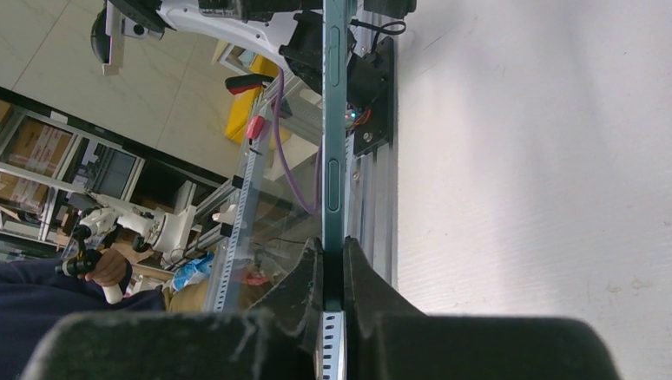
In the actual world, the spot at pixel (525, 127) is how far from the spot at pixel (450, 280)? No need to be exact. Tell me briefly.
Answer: Close to 15 cm.
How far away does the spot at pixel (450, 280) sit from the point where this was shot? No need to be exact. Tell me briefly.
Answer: That's 34 cm.
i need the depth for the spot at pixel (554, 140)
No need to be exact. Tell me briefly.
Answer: I'd say 31 cm.
